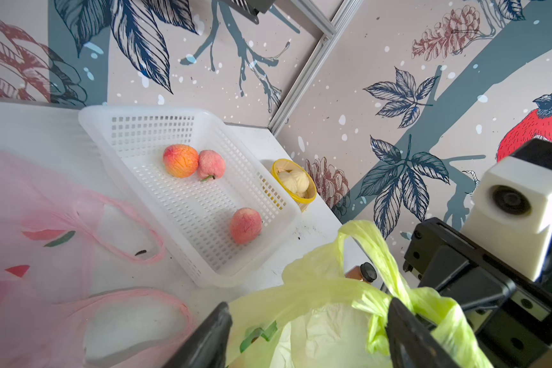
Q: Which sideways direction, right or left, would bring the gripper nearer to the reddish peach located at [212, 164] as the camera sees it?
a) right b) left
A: b)
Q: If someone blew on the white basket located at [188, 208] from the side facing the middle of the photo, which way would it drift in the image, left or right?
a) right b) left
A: b)
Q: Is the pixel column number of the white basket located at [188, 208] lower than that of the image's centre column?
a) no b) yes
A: b)
